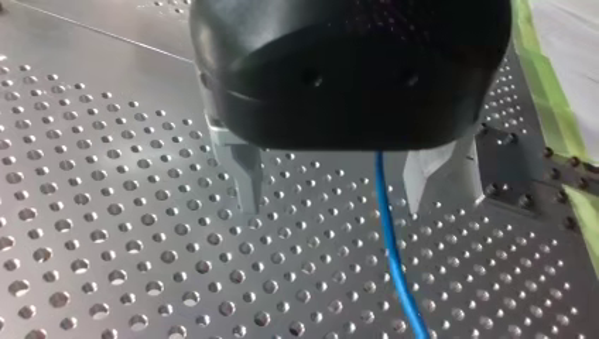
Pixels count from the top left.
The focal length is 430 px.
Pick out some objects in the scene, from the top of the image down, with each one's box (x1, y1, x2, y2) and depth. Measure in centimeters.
- green tape: [513, 0, 591, 162], 45.4 cm
- metal plate: [0, 3, 599, 339], 25.2 cm
- black screw: [485, 184, 499, 196], 34.9 cm
- black screw: [518, 195, 533, 209], 35.2 cm
- black screw: [562, 216, 576, 230], 35.6 cm

